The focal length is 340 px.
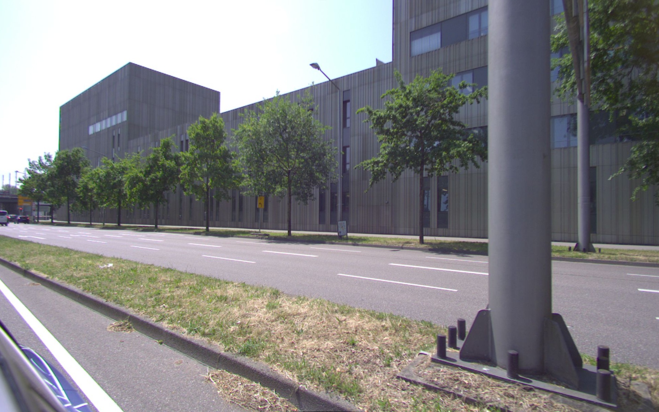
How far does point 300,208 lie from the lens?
32.9 meters

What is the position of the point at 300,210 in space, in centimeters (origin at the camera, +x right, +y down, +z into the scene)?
(-225, 51, 3287)

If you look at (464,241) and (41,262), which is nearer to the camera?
(41,262)

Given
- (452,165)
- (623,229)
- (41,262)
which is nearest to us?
(41,262)

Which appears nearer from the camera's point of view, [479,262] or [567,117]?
[479,262]

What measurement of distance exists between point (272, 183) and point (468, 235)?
13845 mm

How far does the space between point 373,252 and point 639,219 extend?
14482 mm

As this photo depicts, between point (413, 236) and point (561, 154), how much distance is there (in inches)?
403

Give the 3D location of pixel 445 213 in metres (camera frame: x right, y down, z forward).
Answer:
(8.53, 0.61, 24.17)

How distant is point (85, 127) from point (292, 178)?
2726 inches

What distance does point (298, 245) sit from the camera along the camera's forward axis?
19.1 m

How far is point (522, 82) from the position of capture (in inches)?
92.5

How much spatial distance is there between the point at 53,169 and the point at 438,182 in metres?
59.9

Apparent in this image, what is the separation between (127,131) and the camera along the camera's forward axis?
58324 millimetres

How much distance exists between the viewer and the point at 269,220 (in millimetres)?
35565

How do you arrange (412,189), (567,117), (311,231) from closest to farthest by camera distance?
(567,117), (412,189), (311,231)

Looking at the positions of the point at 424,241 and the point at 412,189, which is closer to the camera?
the point at 424,241

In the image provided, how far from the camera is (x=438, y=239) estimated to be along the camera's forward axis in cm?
2095

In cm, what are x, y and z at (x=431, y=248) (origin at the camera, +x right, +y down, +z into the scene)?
(511, 203, 1625)

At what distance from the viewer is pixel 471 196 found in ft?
75.7

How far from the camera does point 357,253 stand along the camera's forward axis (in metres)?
14.6

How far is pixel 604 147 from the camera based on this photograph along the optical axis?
18570 mm

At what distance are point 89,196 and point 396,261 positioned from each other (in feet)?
172
